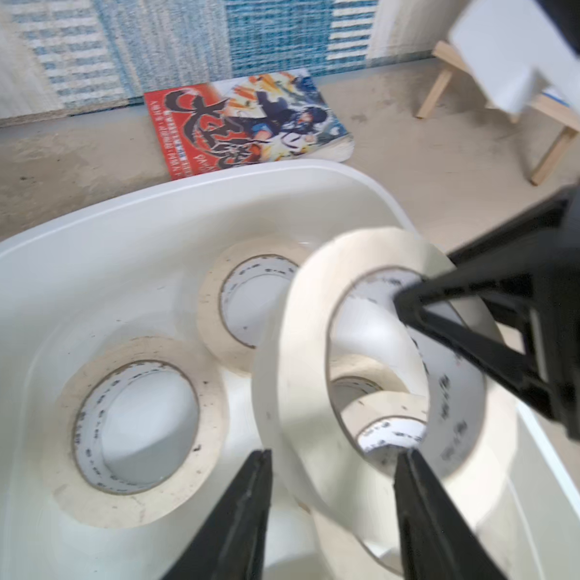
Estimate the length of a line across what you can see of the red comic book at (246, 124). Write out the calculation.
True size ≈ 19.5 cm
Edge pixels: (158, 138), (333, 112)
Size in pixels = √((333 − 158)² + (138 − 112)²) = 177 px
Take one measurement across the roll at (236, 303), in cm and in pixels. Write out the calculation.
True size ≈ 10.6 cm
Edge pixels: (212, 352), (271, 235)
Size in pixels = √((271 − 212)² + (352 − 235)²) = 131 px
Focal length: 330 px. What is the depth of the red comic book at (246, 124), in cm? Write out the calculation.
Distance = focal length × true size / size in pixels = 330 × 19.5 / 177 = 36.4 cm
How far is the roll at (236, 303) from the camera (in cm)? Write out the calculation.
Distance = focal length × true size / size in pixels = 330 × 10.6 / 131 = 26.7 cm
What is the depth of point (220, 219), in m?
0.276
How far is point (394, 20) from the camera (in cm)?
45.0
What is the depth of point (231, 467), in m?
0.250
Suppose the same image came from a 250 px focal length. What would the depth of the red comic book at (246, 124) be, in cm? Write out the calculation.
Distance = focal length × true size / size in pixels = 250 × 19.5 / 177 = 27.5 cm
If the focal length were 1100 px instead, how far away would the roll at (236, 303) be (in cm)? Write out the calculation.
Distance = focal length × true size / size in pixels = 1100 × 10.6 / 131 = 89.0 cm
